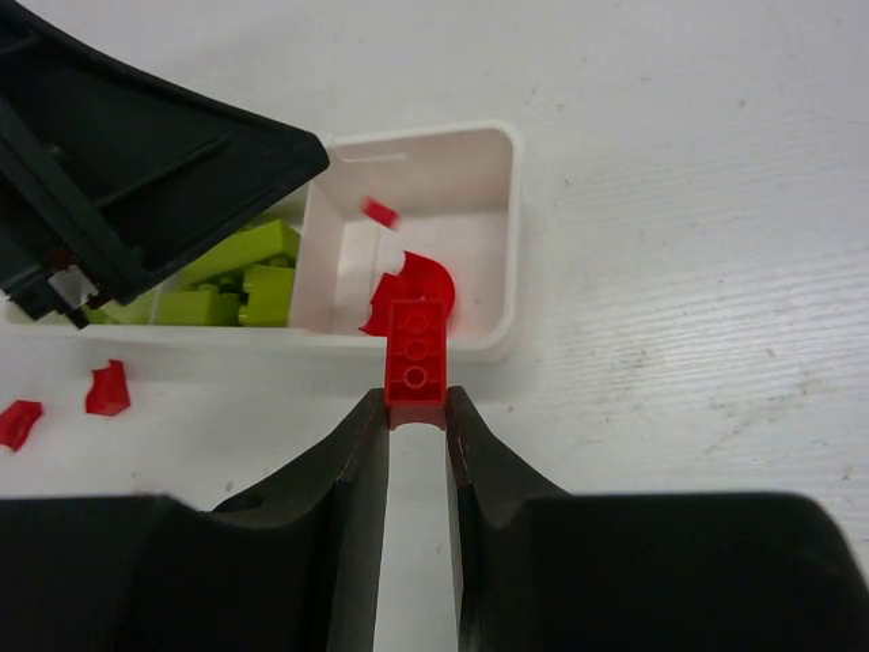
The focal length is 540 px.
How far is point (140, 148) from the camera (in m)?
0.15
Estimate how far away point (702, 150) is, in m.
0.25
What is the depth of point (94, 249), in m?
0.13
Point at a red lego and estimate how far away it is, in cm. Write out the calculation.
Location: (106, 400)
Opposite edges: (107, 367), (107, 414)
Size in pixels = 414 − 367 = 47 px
Actual size ≈ 2.9 cm
Depth = focal length × actual size ÷ size in pixels = 540 × 2.9 ÷ 47 = 33.3 cm
